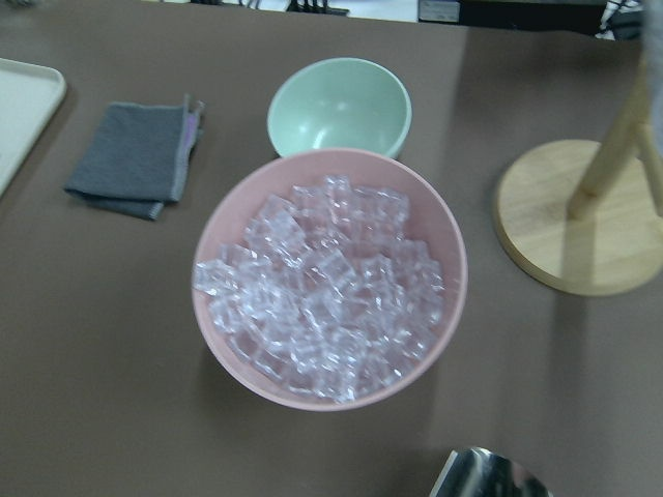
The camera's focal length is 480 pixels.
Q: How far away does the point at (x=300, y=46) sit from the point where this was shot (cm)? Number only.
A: 56.8
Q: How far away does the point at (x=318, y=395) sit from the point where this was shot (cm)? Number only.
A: 33.3
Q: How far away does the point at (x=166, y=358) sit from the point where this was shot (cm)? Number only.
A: 43.7
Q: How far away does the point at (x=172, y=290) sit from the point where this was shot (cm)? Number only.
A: 46.4
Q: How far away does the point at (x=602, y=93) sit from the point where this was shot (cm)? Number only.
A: 48.2
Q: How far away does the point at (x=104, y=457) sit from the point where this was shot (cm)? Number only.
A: 40.9
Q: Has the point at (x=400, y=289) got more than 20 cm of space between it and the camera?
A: Yes
